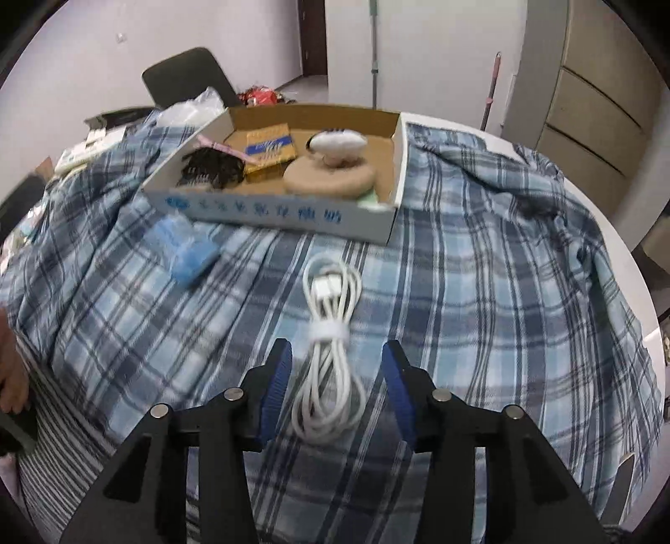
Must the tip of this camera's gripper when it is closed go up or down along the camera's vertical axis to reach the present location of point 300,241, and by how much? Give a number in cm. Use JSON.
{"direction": "up", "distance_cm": 6.6}

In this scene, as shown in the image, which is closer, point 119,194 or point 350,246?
point 350,246

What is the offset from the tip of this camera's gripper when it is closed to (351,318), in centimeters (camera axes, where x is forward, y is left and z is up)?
(3.3, -1.0, 1.2)

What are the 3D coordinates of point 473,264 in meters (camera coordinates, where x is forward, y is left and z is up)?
(0.179, -0.109, 0.012)

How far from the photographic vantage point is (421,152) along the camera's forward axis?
0.280 m

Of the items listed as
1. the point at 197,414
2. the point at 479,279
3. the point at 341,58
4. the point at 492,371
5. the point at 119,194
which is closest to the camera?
the point at 197,414

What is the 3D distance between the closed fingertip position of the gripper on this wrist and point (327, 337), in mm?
22

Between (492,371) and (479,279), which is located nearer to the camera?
(492,371)

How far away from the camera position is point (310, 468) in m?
0.111

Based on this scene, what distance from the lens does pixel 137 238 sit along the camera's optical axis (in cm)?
21.2

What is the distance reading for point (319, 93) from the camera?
2477mm

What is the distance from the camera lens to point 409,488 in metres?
0.101

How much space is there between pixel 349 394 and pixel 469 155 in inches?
10.96

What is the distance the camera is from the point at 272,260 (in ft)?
0.618

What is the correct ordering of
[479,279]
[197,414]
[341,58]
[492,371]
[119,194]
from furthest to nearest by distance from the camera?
1. [341,58]
2. [119,194]
3. [479,279]
4. [492,371]
5. [197,414]

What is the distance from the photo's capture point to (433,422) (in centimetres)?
6.6

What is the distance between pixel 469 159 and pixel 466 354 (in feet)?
0.734

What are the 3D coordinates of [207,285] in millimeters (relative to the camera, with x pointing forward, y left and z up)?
(177, 95, -5)

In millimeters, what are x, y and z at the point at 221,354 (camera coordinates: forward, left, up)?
(148, 71, -47)

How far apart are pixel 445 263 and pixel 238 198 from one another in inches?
6.54

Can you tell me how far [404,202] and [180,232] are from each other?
0.196 metres

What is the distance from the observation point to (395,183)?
206mm

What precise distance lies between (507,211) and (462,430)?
0.238 meters

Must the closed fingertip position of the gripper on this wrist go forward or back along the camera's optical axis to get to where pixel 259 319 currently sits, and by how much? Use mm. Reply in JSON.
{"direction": "forward", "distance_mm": 33}

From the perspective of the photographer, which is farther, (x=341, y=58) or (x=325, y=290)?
(x=341, y=58)

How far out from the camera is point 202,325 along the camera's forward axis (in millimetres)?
159

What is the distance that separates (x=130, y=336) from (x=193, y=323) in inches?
2.53
